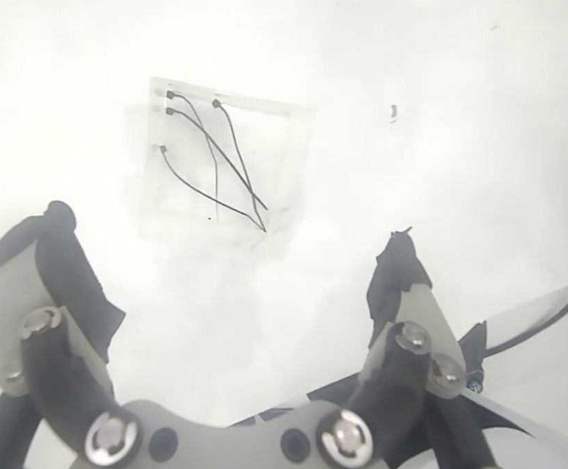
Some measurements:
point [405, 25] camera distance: 20.9 centimeters.
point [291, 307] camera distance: 26.9 centimeters.
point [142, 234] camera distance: 21.7 centimeters.
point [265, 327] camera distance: 27.1 centimeters.
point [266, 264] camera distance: 24.9 centimeters.
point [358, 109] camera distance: 22.1 centimeters.
